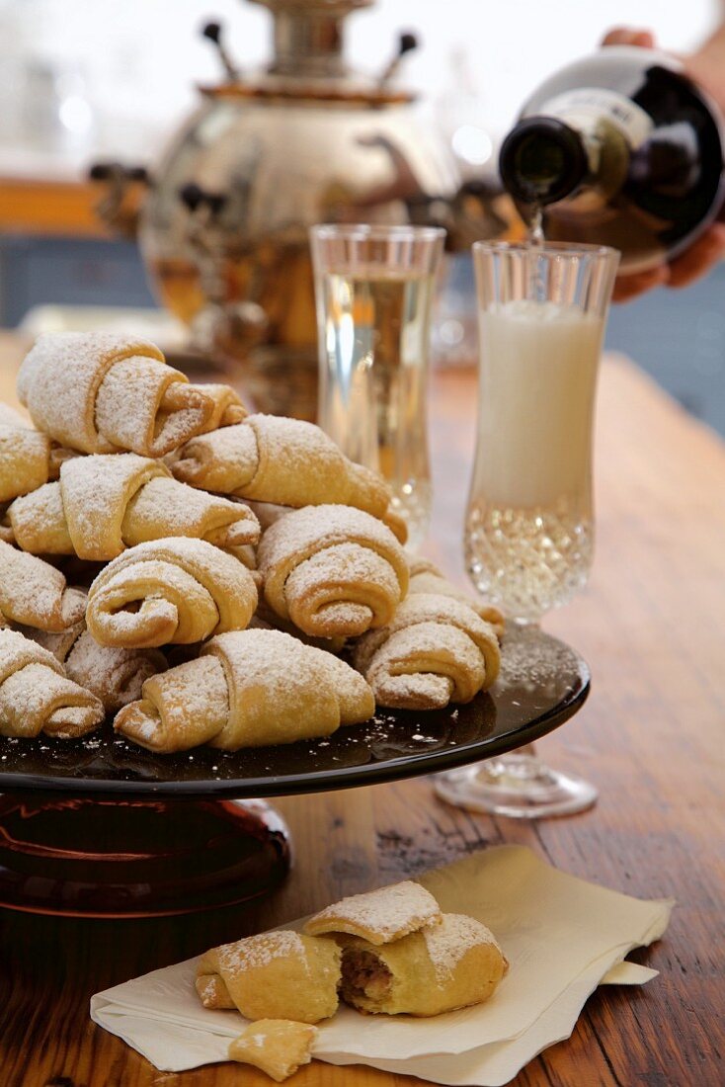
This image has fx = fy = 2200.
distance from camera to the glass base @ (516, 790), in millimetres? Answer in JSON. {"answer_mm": 749}
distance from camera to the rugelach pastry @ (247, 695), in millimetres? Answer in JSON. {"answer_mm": 597}
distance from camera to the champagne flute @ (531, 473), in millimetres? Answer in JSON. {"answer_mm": 770}
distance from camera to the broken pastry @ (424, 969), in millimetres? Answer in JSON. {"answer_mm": 582}
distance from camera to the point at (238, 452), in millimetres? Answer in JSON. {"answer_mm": 655}
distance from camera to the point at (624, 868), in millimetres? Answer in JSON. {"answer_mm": 692}
